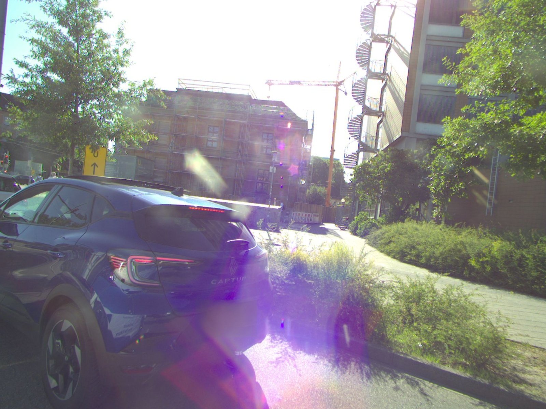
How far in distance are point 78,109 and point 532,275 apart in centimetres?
1289

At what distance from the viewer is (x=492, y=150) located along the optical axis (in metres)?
4.31

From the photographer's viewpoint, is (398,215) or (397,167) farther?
(398,215)

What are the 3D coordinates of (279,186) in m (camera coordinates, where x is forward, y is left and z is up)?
(38.17, -0.77, 1.98)

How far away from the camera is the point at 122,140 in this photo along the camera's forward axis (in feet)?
38.3

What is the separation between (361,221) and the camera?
24.0 meters

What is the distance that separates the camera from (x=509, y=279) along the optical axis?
8538mm

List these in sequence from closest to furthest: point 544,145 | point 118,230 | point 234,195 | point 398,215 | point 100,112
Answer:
1. point 118,230
2. point 544,145
3. point 100,112
4. point 398,215
5. point 234,195

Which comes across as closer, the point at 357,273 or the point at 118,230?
the point at 118,230

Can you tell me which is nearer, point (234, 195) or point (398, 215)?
point (398, 215)

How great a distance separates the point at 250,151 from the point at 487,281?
31821mm

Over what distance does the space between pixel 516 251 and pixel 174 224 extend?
991 cm

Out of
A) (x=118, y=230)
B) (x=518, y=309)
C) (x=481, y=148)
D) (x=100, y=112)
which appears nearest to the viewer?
(x=118, y=230)

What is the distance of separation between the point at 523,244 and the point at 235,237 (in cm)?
971

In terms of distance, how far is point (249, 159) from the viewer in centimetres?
3856

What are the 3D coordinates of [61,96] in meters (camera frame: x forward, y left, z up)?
(8.81, 5.40, 2.66)

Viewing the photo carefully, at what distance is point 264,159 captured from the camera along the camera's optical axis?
126 feet

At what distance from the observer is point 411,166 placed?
21.2 metres

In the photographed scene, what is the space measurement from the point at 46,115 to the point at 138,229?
8.44 m

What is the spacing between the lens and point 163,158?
3972 cm

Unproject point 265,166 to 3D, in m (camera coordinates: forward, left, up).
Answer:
(38.38, 0.81, 4.20)

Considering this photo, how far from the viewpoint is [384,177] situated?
2202cm

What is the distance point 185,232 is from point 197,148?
123 ft
